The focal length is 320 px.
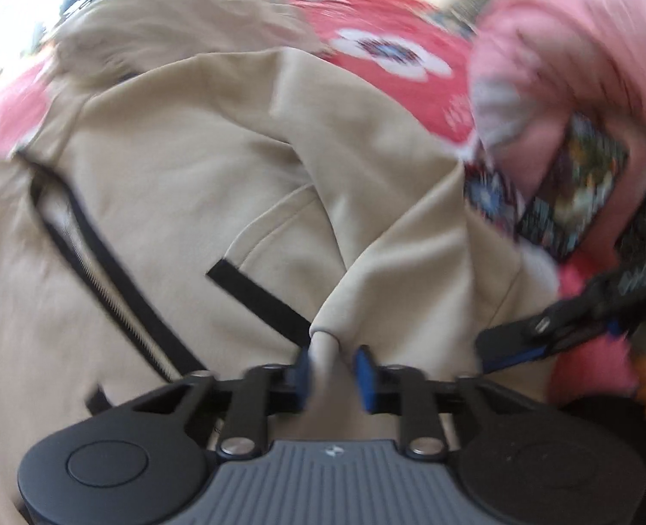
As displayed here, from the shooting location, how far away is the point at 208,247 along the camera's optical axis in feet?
0.615

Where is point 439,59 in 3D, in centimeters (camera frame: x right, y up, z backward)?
(24.5, 44.2, -55.4)

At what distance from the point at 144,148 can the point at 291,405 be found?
0.244 meters

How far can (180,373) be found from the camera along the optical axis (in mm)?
154

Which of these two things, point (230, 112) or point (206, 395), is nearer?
point (206, 395)

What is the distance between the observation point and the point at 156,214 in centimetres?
19.8

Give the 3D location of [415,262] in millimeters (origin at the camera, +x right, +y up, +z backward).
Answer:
(50, 0, -167)

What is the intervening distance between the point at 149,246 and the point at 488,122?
1.134ft

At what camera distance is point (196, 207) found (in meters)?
0.202

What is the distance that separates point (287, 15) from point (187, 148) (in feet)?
1.197

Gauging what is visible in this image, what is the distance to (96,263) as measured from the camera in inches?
6.94

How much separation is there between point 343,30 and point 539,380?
695 millimetres

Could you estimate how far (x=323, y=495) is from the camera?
45mm

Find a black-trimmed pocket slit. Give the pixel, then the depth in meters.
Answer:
(257, 297), 0.175 meters

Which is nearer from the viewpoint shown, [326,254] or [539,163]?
[326,254]

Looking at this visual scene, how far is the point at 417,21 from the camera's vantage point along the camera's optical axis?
28.71 inches

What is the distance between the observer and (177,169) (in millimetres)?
219

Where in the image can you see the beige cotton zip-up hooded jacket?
(193, 164)

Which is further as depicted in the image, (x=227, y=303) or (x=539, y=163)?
(x=539, y=163)

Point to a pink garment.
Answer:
(567,48)
